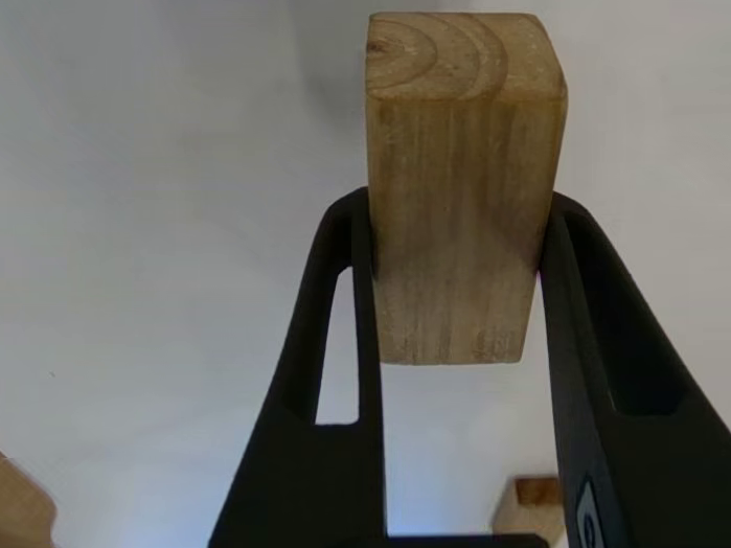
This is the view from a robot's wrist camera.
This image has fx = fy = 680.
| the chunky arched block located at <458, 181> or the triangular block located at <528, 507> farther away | The triangular block. |
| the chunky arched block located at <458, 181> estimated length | 6.2 centimeters. |
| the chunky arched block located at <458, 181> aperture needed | 2.8 centimeters. |
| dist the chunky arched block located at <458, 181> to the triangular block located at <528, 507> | 25.5 centimeters. |
